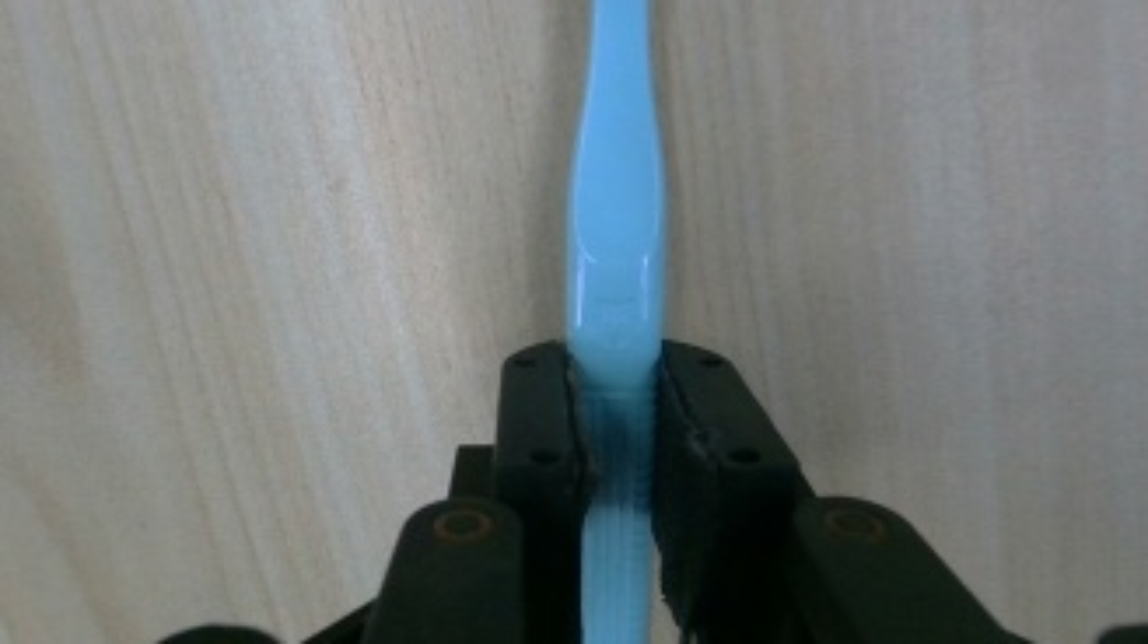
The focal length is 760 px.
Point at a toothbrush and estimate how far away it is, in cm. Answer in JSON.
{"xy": [614, 194], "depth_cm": 8.5}
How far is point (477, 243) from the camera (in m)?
0.108
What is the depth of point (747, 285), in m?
0.108
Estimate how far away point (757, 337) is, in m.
0.110
